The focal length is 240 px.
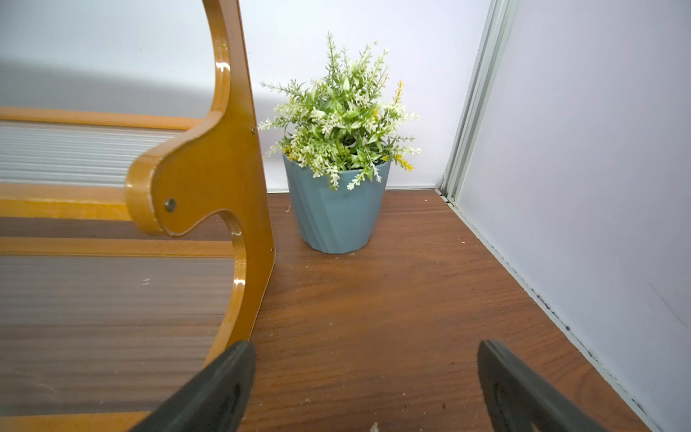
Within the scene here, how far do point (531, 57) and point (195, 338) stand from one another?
546 millimetres

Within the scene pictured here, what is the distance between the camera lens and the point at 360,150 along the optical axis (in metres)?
0.264

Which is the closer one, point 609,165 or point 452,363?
point 452,363

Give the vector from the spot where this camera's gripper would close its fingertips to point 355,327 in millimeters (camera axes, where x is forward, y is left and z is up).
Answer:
(153, 1, -55)

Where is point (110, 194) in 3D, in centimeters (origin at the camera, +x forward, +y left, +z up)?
(11.4, 11.6, 1.0)

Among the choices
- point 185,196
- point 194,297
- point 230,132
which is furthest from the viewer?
point 194,297

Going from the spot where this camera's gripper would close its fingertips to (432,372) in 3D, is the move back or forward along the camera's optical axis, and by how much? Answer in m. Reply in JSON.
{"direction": "forward", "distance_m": 0.123}

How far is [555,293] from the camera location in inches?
13.32

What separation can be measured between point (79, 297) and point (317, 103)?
0.311m

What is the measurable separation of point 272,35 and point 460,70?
0.334 meters

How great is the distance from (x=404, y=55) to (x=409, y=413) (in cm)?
46.2

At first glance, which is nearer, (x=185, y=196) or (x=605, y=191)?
(x=185, y=196)

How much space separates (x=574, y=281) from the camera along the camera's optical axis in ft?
1.028

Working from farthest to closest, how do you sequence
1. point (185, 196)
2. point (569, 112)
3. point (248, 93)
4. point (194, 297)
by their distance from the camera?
point (569, 112)
point (194, 297)
point (248, 93)
point (185, 196)

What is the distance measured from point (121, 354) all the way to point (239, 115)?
0.215 metres

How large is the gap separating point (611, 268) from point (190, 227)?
0.411 m

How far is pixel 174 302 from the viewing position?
251 mm

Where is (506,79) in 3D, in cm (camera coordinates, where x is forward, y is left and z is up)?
(40.6, -25.2, 21.6)

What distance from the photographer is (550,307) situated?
34.2 cm

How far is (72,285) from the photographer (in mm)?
261

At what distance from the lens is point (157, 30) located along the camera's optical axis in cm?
33.5

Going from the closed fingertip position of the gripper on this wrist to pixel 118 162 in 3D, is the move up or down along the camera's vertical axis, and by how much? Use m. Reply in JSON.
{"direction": "up", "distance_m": 0.085}

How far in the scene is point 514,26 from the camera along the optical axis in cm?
38.8

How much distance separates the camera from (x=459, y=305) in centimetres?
28.0

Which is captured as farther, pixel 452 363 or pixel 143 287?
pixel 143 287

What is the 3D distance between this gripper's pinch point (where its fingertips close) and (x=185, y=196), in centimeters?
11.5

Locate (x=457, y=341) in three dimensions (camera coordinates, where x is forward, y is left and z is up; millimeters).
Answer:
(243, -102, -116)
